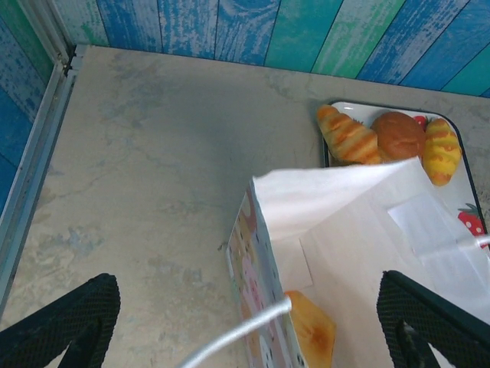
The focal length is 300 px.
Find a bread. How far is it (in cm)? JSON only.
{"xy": [351, 141], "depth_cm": 45.5}
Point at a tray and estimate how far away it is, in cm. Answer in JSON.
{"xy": [458, 193], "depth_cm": 50.6}
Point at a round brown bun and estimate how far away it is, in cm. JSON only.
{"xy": [400, 136], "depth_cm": 47.8}
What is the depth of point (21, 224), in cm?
40.3
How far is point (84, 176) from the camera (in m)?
0.426
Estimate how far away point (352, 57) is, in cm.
55.7
